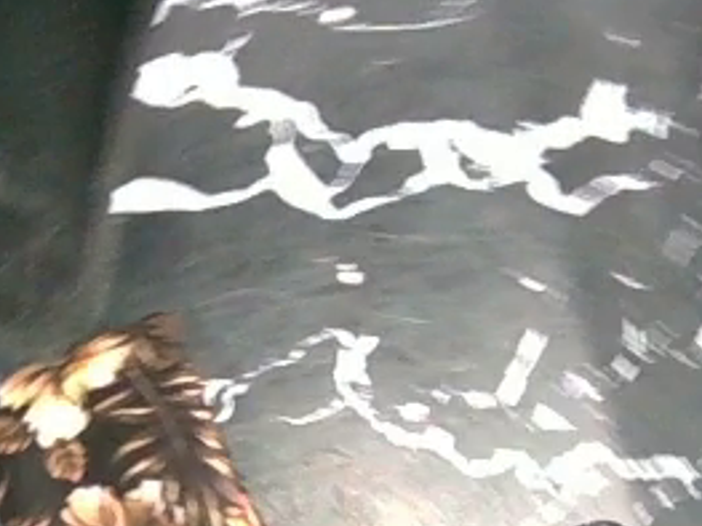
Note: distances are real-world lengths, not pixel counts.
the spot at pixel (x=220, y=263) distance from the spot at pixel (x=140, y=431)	2.4in
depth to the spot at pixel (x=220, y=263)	9.8in
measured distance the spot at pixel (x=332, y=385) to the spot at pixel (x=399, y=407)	0.6in
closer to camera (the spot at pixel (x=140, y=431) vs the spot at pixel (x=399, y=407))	the spot at pixel (x=140, y=431)
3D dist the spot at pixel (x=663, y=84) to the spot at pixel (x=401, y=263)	2.9in
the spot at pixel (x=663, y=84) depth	10.8in
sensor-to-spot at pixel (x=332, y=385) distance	9.6in
